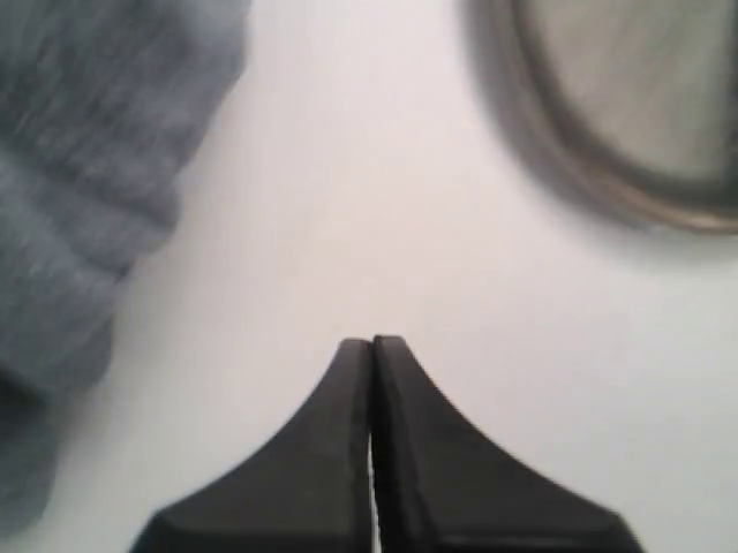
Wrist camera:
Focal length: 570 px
Is the surface at (273, 248) out past 20 inches from the camera? Reply YES or NO.
NO.
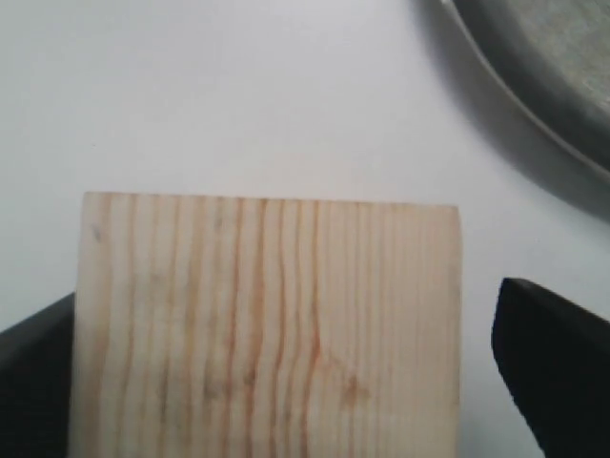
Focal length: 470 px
Is the surface at (530, 310) out past 3 inches from the camera? Reply YES or NO.
YES.
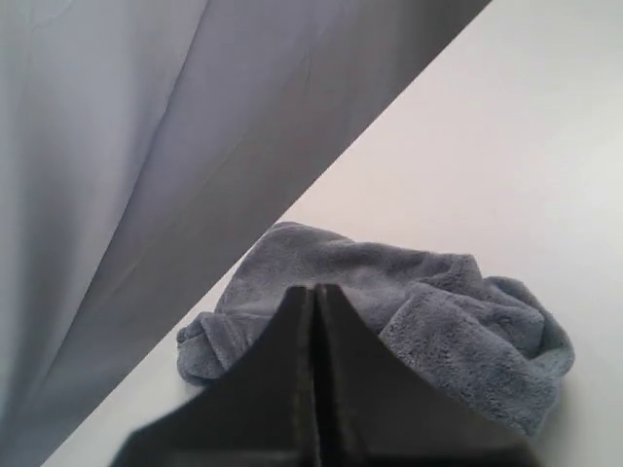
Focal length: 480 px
Is the surface at (424, 57) out past 20 inches from the camera? Reply YES or NO.
YES.
